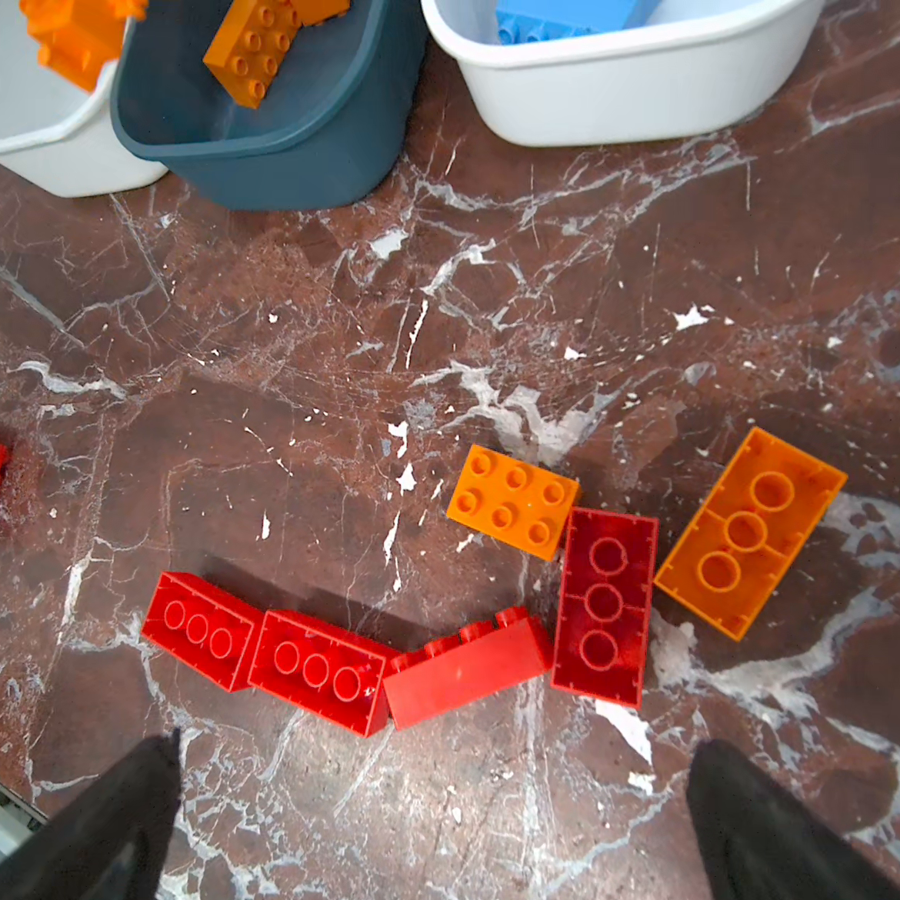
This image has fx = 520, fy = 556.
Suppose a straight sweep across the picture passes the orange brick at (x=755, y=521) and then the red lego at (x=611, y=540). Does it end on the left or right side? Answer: left
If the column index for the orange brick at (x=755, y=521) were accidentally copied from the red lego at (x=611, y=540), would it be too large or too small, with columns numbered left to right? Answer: too small
